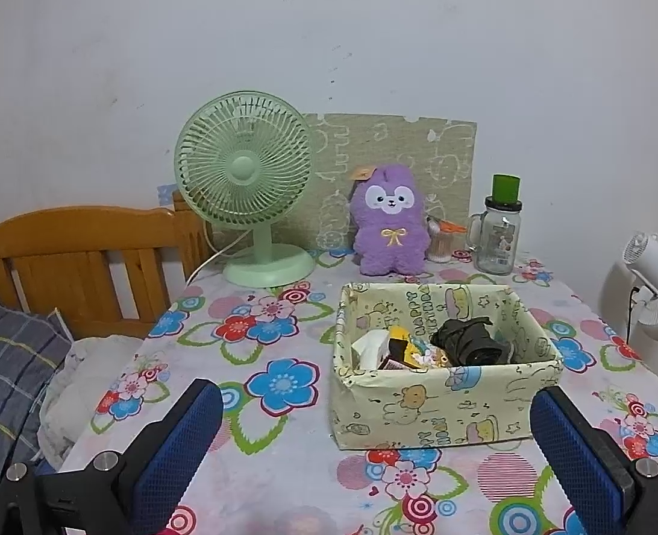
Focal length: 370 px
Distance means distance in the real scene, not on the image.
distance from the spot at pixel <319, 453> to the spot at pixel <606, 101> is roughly 91.8 centimeters
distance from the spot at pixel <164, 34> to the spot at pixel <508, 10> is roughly 72.3 centimeters
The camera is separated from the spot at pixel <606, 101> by 62.4 centimeters.
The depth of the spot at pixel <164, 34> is 61.6 centimeters.
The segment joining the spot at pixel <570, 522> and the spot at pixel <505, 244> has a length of 51.7 centimeters.
